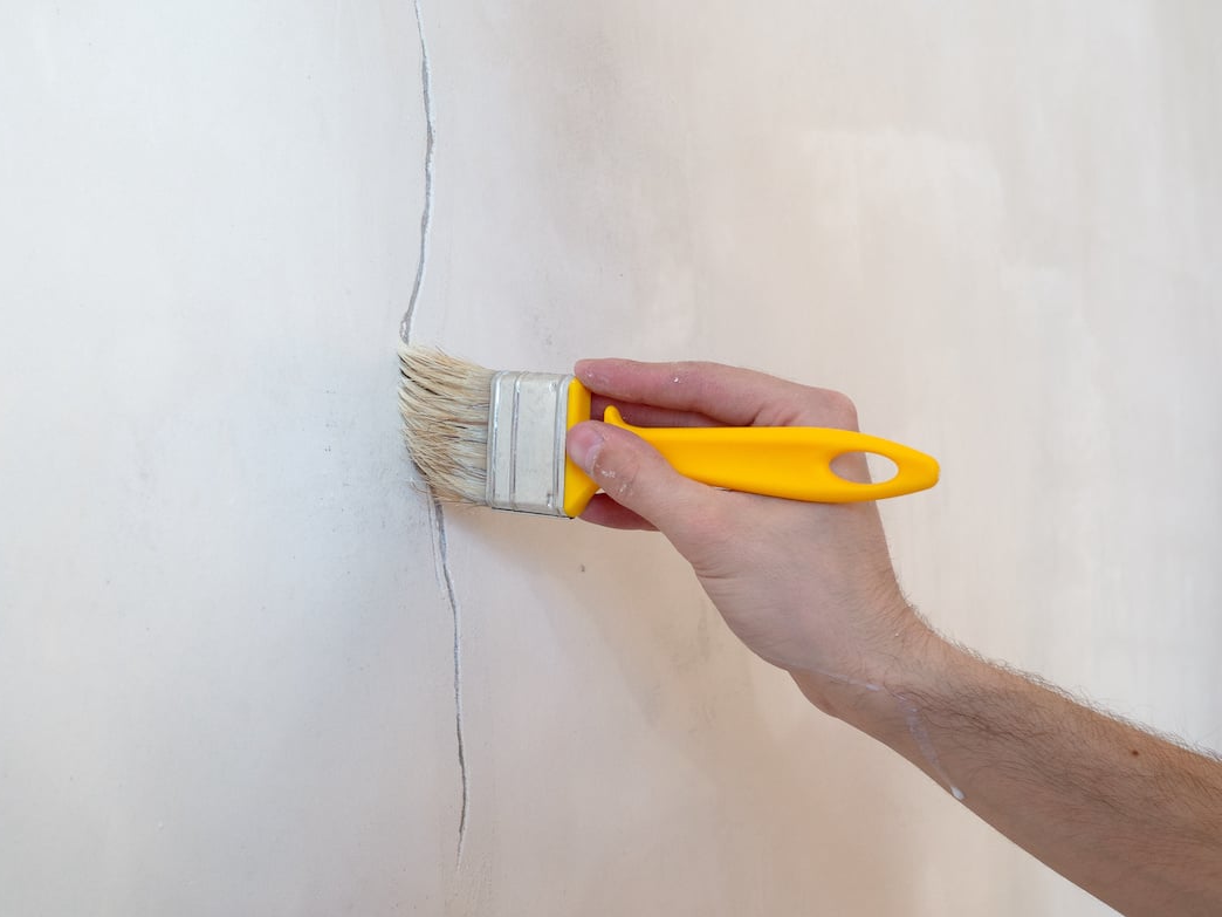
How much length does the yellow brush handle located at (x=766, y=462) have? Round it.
5 inches.
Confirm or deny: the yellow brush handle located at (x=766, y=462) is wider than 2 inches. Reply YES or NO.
NO.
